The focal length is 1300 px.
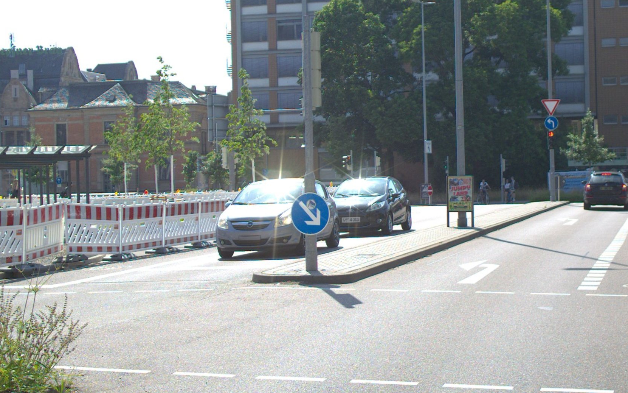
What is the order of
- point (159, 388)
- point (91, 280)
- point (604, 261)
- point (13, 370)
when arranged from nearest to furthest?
point (13, 370) → point (159, 388) → point (91, 280) → point (604, 261)

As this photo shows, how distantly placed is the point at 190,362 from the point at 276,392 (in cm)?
154

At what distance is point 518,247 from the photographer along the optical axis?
25853 mm

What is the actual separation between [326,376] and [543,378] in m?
1.63

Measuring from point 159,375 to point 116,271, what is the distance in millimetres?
11961

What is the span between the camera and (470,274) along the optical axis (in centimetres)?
1928

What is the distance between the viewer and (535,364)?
34.5 ft

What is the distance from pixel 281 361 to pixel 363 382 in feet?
3.87

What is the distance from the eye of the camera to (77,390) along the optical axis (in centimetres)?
907

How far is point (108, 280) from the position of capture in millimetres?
20251

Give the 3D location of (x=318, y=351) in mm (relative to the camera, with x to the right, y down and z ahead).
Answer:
(37, 1336, 11265)

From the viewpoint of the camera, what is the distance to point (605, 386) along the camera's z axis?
30.7 ft

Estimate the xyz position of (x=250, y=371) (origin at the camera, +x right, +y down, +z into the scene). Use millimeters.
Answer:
(-494, 1351, 10067)

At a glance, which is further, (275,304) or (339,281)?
(339,281)

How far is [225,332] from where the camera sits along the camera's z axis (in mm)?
12645

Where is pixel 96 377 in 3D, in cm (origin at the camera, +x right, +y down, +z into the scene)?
(-159, 131, 947)

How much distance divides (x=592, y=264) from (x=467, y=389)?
12348 millimetres

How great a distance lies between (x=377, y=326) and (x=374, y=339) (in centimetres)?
98

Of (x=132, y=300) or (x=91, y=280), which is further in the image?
(x=91, y=280)

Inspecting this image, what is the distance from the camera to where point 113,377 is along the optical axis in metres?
9.81

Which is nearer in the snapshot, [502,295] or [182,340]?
[182,340]

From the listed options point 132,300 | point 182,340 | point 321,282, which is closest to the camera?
point 182,340

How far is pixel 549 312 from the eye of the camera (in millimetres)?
14274
